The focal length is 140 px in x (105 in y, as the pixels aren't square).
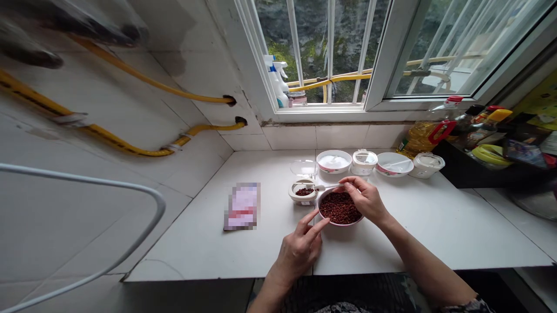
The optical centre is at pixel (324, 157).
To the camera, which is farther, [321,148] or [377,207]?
[321,148]

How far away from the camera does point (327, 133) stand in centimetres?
52.7

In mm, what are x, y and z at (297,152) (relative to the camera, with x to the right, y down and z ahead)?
(-117, -28, 594)

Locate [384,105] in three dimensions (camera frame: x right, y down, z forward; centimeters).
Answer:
(20.8, -23.7, 47.2)

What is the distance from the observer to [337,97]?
722.4 centimetres

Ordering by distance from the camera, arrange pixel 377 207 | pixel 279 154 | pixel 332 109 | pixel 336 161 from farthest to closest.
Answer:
1. pixel 279 154
2. pixel 332 109
3. pixel 336 161
4. pixel 377 207

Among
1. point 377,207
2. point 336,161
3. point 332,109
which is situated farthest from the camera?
point 332,109

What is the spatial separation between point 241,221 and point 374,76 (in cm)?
62.9

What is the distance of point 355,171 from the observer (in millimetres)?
464

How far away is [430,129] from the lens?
0.438 meters

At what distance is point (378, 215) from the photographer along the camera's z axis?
9.84 inches

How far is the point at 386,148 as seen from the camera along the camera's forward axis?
62.0 centimetres

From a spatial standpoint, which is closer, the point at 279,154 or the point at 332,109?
the point at 332,109

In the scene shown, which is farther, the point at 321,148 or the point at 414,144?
the point at 321,148

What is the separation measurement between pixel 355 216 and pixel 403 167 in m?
0.287

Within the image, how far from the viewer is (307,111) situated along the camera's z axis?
50.7 cm

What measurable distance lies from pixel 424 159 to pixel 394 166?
9.2 centimetres

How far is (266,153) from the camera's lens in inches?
23.54

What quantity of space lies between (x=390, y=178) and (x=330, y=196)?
0.235 m

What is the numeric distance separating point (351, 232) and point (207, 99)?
0.596 m

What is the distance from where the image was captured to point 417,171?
17.45 inches

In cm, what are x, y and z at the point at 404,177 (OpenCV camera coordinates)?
(27.2, 9.2, 46.3)

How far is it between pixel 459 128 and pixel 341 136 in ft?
1.343
